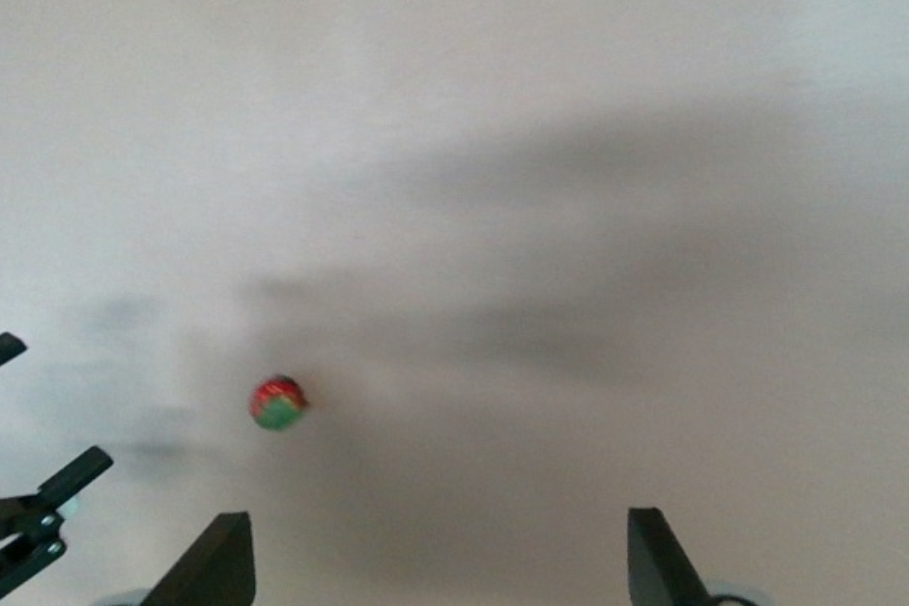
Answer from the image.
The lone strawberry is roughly 3.8 centimetres across.
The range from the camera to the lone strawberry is 41.3 centimetres.
